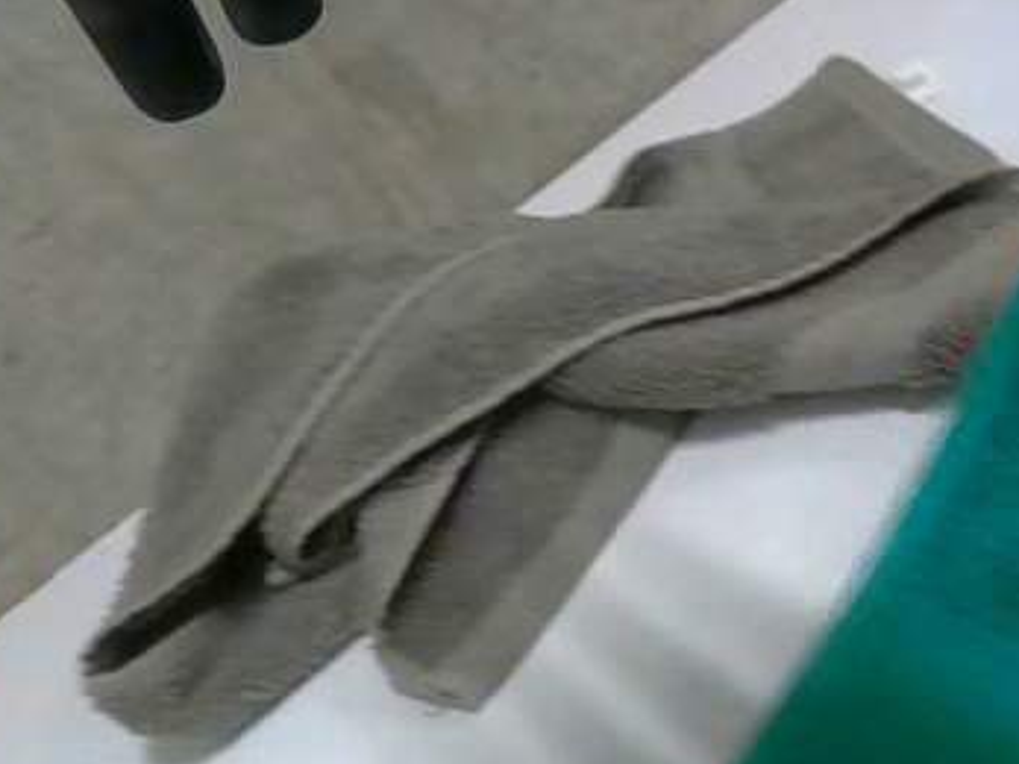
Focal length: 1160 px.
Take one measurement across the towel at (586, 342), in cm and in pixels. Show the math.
Physical span ~ 35.4 cm
Opposite edges: (86, 684), (926, 111)
Apparent span = sqrt((926 - 86)**2 + (684 - 111)**2) = 1017 px
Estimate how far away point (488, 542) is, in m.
0.35
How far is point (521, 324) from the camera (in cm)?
36.7
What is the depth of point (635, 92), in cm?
68.9
